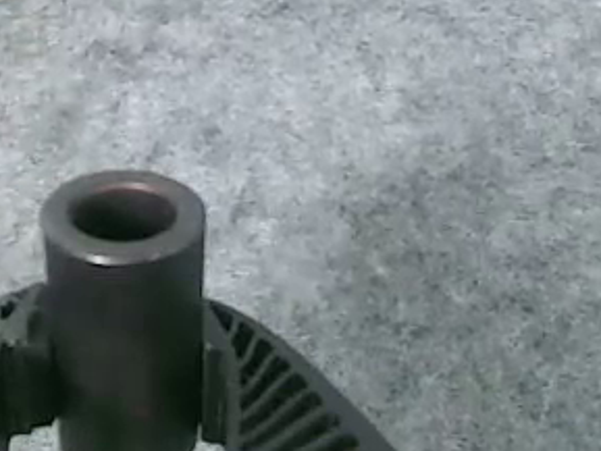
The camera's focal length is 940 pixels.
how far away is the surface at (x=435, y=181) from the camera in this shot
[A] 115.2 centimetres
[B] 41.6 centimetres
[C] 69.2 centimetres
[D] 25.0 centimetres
[D]
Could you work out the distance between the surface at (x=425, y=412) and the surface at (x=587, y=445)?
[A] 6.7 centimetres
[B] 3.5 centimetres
[B]
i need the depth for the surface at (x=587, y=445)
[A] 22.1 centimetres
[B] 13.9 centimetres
[A]
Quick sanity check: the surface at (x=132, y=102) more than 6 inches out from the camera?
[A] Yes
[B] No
[A]
